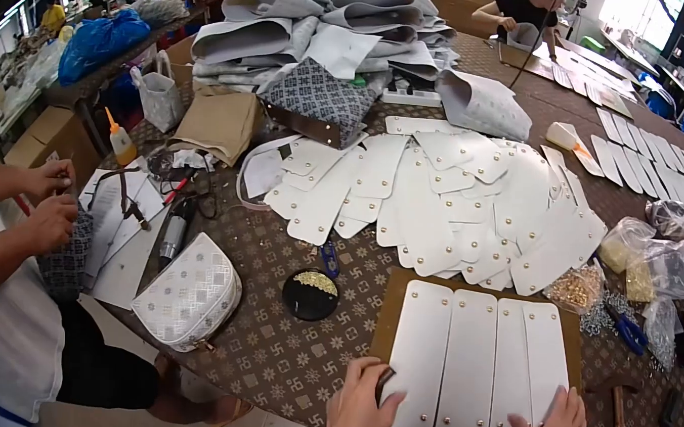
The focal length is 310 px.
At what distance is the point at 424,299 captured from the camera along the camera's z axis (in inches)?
20.29

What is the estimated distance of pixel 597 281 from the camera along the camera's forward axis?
19.61 inches

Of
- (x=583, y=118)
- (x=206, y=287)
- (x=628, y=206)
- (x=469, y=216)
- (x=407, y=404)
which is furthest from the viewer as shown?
(x=583, y=118)

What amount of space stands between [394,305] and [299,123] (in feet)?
1.693

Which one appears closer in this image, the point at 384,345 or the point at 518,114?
the point at 384,345

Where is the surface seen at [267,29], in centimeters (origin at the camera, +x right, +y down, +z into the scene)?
(-24.6, -54.0, 79.5)

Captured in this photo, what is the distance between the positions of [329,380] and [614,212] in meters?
0.857

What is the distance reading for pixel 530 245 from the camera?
49.4 cm

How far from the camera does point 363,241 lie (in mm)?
611

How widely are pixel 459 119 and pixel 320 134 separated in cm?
38.5

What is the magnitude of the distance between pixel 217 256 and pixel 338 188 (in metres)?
0.289

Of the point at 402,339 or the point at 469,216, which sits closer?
the point at 402,339

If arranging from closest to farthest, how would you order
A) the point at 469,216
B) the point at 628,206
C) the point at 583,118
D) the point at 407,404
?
the point at 407,404, the point at 469,216, the point at 628,206, the point at 583,118

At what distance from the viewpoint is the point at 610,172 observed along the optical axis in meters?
0.731

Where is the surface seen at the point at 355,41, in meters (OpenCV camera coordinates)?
(0.021, -0.484, 0.785)

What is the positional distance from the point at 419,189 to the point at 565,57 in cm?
229.1

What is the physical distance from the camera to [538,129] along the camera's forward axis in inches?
34.16

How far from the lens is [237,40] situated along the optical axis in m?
0.800

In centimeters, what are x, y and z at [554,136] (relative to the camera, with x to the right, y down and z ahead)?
(67.7, -25.2, 80.8)

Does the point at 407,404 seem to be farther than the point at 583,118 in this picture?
No

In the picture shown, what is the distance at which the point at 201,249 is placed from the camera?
1.649ft

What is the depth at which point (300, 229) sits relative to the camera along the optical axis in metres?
0.616

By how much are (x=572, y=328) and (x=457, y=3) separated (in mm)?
2160
